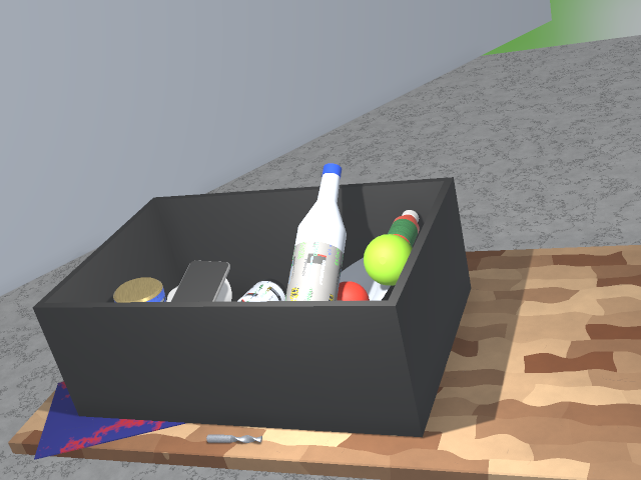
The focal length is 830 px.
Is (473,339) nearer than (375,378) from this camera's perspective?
No

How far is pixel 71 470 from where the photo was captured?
2.53m

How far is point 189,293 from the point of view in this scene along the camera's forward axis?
139.4cm

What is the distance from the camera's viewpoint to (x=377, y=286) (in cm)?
138.2

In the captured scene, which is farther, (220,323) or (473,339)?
(473,339)

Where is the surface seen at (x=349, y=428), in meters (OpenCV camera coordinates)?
(0.042, 0.275, 1.214)

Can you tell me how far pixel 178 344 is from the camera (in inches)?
48.97

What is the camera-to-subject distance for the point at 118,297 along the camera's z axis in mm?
1390

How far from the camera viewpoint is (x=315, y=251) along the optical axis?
4.053 feet

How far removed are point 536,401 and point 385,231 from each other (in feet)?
1.40

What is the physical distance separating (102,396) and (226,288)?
1.047ft

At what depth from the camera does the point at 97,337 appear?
4.247 ft

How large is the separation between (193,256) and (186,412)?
425mm

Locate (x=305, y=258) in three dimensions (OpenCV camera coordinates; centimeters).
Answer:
(-2.2, 2.8, 123.4)

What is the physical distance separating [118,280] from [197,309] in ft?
1.17

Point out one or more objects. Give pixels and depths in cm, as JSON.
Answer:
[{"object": "bottle", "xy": [319, 245], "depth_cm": 124.0}]

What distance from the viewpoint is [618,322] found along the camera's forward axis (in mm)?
1323

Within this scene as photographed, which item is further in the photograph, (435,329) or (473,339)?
(473,339)
